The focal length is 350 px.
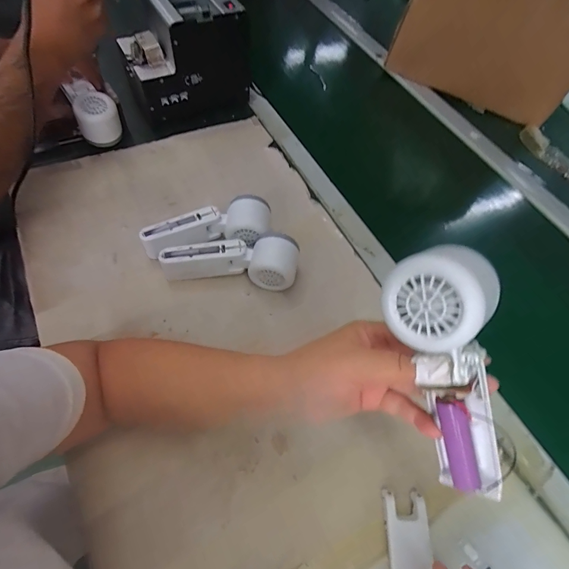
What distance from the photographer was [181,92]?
22.06 inches

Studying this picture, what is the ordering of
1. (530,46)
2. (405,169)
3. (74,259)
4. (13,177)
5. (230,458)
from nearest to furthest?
(230,458) → (13,177) → (74,259) → (530,46) → (405,169)

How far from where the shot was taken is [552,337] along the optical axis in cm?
64.4

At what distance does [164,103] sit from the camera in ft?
1.848

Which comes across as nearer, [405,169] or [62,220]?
[62,220]

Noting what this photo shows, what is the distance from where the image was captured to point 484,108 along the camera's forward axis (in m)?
0.727

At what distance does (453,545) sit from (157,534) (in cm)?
27.3

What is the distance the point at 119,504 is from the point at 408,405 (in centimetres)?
27.6

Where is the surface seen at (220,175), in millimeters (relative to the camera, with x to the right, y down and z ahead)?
(-97, -163, 524)

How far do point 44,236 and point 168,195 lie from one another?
0.567 feet

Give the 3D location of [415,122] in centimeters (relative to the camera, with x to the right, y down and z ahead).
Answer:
(29.2, -36.1, 79.3)

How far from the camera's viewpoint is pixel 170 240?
0.432 metres

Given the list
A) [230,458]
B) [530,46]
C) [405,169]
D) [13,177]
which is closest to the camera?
[230,458]

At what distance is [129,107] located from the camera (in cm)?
56.2

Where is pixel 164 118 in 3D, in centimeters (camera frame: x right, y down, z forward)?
(-20.2, -27.7, 58.3)

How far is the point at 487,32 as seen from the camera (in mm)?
655

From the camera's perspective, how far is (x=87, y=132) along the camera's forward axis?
1.635 ft

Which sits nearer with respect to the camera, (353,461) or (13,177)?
(353,461)

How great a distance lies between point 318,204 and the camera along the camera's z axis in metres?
0.531

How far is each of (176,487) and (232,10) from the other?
62.1cm

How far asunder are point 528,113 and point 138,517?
35.29 inches

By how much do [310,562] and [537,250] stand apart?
637 millimetres

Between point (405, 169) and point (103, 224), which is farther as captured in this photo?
point (405, 169)
